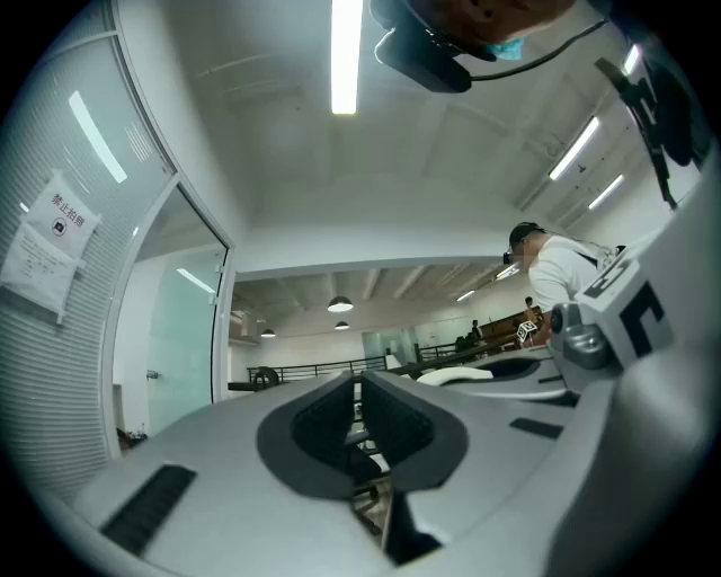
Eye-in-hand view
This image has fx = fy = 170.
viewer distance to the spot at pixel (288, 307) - 6357 mm
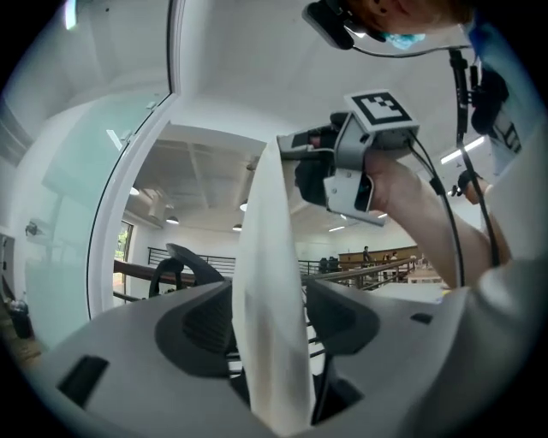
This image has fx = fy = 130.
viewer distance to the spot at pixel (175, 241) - 4984 mm
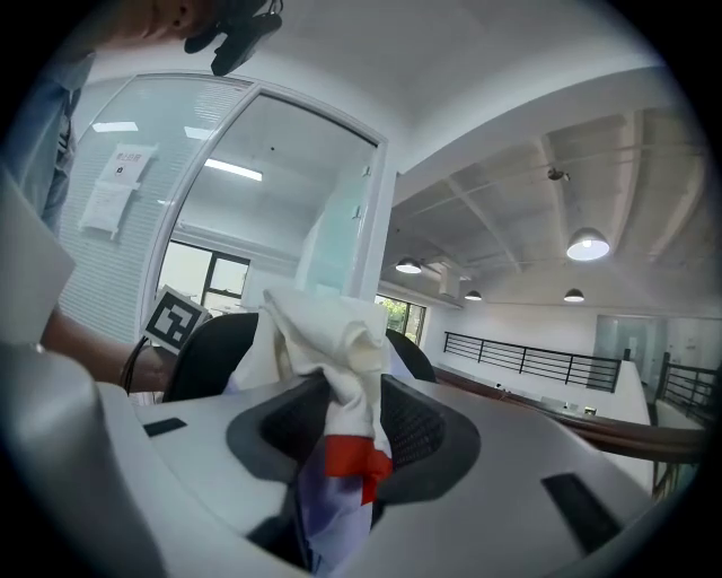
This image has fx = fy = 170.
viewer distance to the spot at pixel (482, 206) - 2587 mm
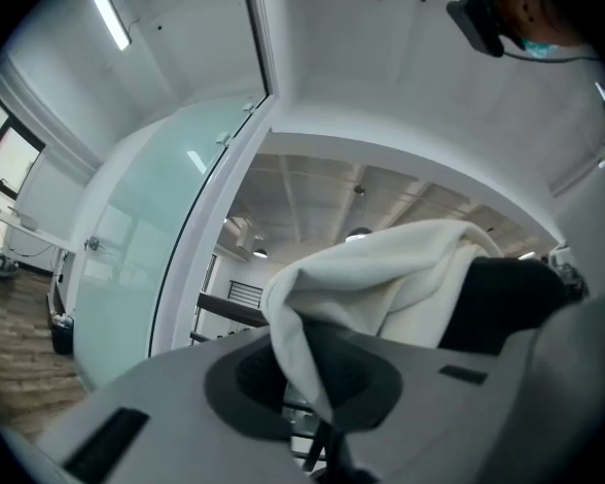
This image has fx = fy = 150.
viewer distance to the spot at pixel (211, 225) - 620 mm
